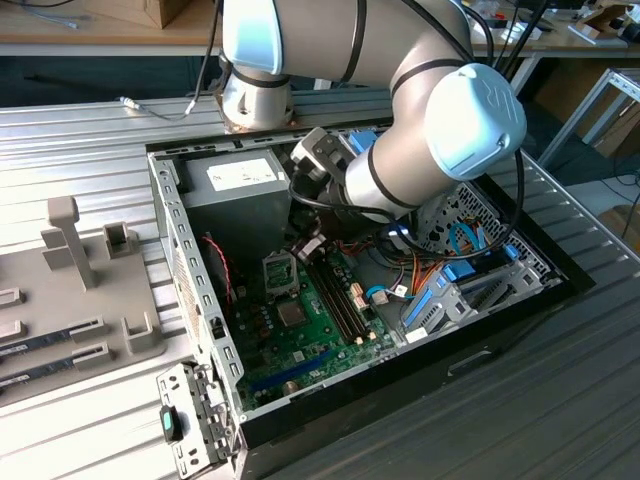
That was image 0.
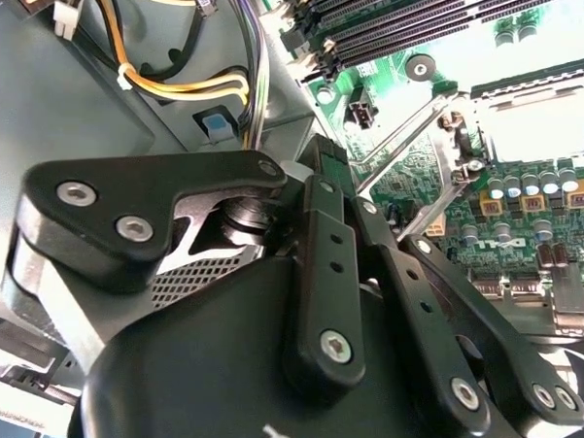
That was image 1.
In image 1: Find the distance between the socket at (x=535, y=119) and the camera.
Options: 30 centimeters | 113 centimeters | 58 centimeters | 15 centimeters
15 centimeters
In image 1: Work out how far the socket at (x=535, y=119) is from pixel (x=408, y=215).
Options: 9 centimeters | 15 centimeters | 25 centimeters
9 centimeters
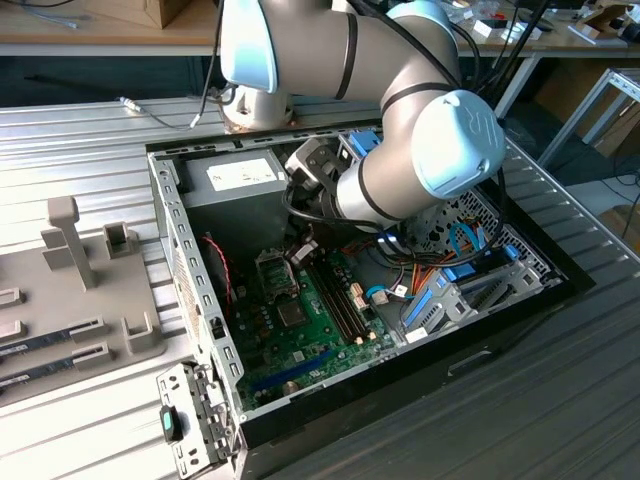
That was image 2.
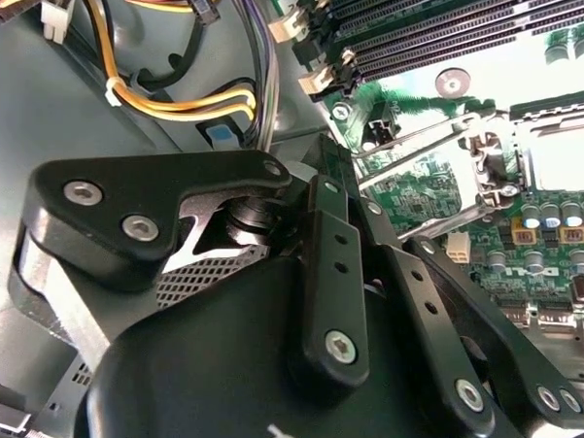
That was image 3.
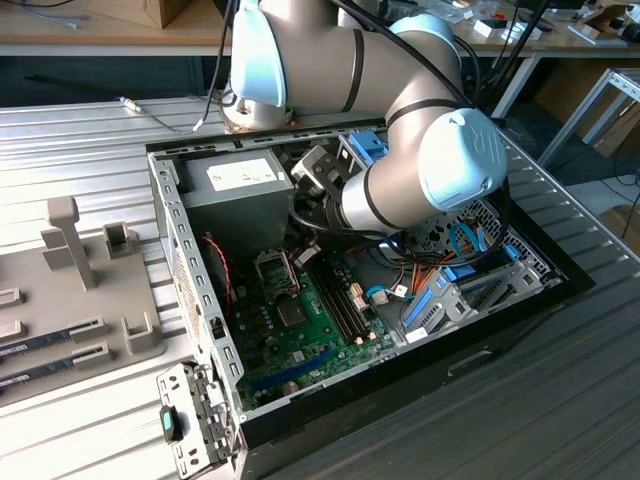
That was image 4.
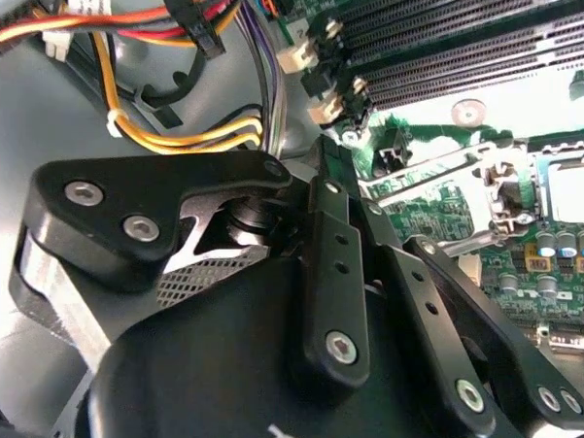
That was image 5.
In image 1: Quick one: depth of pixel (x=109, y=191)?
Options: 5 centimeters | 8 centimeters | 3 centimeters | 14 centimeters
8 centimeters
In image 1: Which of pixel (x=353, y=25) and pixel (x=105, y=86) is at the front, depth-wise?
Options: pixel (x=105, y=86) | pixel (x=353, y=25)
pixel (x=353, y=25)
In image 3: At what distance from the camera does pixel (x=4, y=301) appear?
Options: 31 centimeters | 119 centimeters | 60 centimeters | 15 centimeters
15 centimeters
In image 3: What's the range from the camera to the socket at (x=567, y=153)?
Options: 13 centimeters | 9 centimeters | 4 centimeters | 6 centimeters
13 centimeters
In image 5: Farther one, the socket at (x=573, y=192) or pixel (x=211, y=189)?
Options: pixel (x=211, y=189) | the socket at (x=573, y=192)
the socket at (x=573, y=192)
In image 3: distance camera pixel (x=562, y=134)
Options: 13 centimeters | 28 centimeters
13 centimeters
